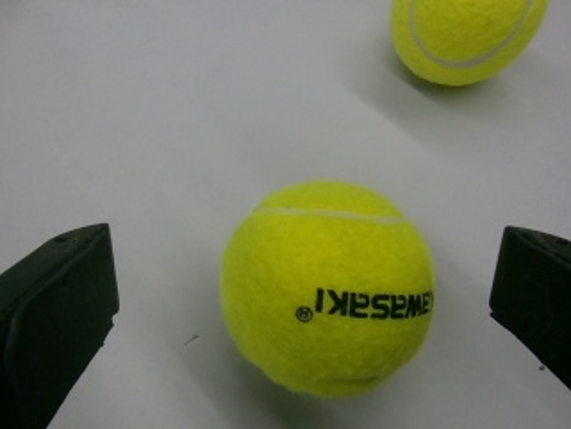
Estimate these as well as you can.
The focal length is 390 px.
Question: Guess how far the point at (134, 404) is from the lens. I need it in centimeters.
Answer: 14.0 cm.

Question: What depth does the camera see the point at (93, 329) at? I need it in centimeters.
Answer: 7.6 cm.

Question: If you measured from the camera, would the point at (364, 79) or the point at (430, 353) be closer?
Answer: The point at (430, 353).

